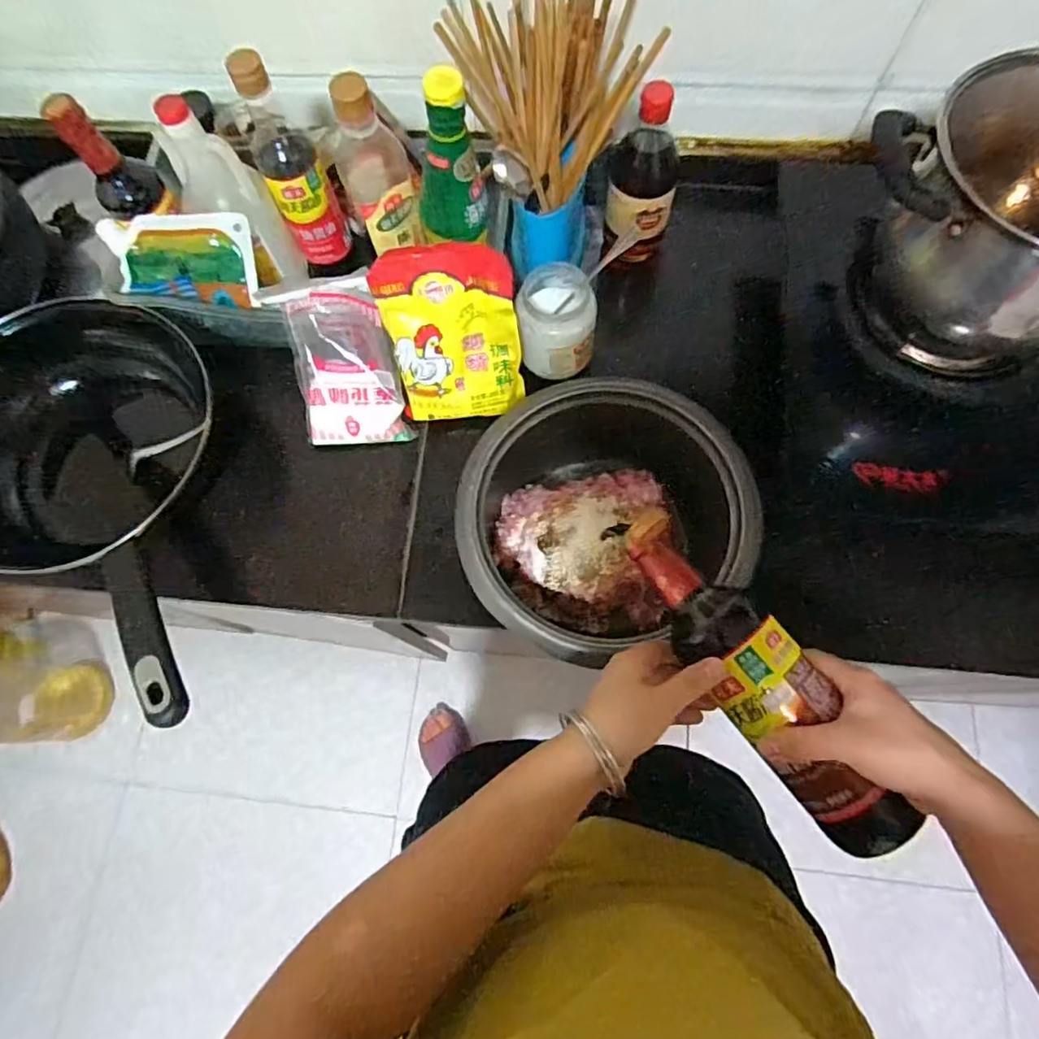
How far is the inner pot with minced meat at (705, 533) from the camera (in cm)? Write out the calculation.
Edge pixels: (453, 522), (763, 522)
True size ≈ 29.6 cm
Size in pixels = 763 − 453 = 310 px
Focal length ≈ 600 px
Distance from the camera = focal length × true size ÷ size in pixels = 600 × 29.6 ÷ 310 = 57.3 cm
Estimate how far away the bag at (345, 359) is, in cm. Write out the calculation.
Edge pixels: (310, 280), (370, 444)
True size ≈ 18.5 cm
Size in pixels = √((370 − 310)² + (444 − 280)²) = 175 px
Distance from the camera = focal length × true size ÷ size in pixels = 600 × 18.5 ÷ 175 = 63.4 cm
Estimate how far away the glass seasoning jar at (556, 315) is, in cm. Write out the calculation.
Edge pixels: (556, 263), (556, 381)
True size ≈ 12.4 cm
Size in pixels = 381 − 263 = 118 px
Distance from the camera = focal length × true size ÷ size in pixels = 600 × 12.4 ÷ 118 = 63.1 cm
